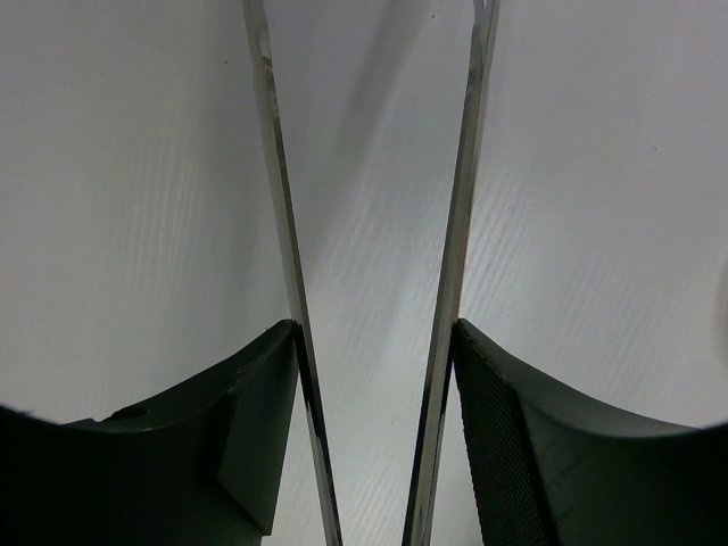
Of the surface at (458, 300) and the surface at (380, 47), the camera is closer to the surface at (380, 47).
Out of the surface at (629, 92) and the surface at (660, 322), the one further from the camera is the surface at (660, 322).
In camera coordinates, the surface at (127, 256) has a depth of 0.202 m.
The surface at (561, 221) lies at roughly 0.219 m from the camera.
